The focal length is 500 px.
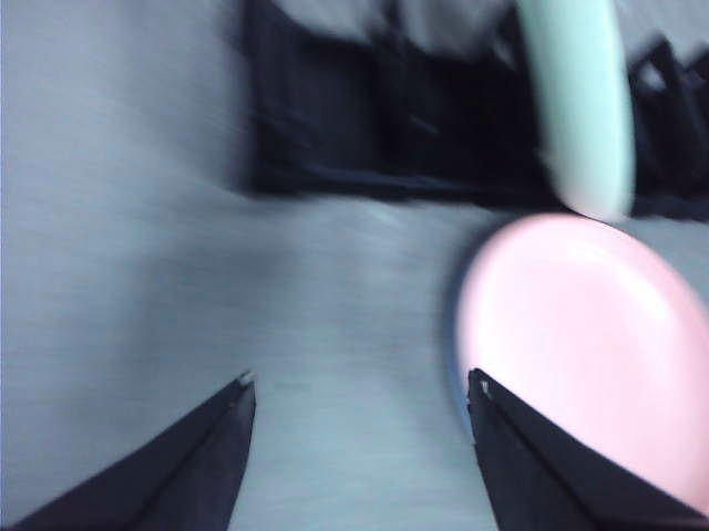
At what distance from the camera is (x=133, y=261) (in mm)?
272

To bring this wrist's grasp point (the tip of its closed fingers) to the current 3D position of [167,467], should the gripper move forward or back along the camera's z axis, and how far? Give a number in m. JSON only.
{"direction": "back", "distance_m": 0.042}

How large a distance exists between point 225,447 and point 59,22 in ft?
1.03

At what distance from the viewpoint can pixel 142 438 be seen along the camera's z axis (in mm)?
245

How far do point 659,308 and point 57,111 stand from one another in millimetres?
411

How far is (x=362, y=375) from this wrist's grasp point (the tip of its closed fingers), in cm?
17.2

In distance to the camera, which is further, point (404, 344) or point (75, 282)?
point (404, 344)

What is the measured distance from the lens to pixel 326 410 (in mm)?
278

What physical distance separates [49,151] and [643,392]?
1.293 feet

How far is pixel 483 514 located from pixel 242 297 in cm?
18.4

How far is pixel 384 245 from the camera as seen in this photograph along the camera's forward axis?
326 millimetres

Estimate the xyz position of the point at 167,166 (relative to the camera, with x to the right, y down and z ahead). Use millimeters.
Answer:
(-114, -59, 296)

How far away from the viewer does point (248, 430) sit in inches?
4.53

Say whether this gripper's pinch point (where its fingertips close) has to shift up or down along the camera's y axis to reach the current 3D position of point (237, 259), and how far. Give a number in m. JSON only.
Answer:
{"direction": "up", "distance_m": 0.033}

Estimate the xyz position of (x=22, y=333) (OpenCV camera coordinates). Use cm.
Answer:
(-16.5, 3.3, 24.4)

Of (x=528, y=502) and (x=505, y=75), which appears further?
(x=505, y=75)

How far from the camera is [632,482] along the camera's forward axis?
0.07 meters

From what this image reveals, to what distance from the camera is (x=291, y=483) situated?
0.26 metres

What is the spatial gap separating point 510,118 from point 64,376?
0.31m

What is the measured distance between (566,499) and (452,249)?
27.5cm

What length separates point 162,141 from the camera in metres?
0.30

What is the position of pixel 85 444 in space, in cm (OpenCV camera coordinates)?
(-13.0, 8.4, 23.8)

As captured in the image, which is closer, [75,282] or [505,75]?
[75,282]

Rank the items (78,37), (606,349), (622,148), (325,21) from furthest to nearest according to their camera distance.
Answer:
1. (325,21)
2. (606,349)
3. (78,37)
4. (622,148)

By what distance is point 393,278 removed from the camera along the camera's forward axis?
320 mm

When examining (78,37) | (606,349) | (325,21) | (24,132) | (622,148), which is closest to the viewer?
(622,148)

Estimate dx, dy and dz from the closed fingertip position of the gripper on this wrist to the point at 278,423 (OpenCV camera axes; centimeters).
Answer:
(-4.6, 5.4, 14.5)
